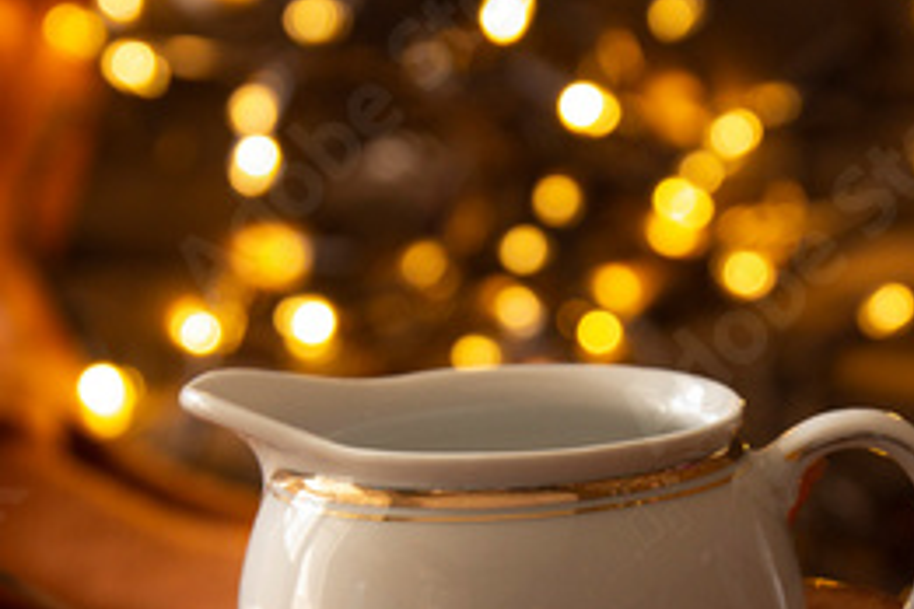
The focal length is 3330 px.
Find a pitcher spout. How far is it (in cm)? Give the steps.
Position in the image: (281, 418)
Endpoints: (183, 390), (344, 435)
Span in pixels = sqrt((344 - 183)^2 + (435 - 390)^2) = 167 px
Real span: about 3.0 cm
Depth = focal length * real span / span in pixels = 3330 * 3.0 / 167 = 59.8 cm
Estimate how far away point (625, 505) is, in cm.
56.2
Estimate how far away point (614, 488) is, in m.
0.562
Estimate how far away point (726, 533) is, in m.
0.571
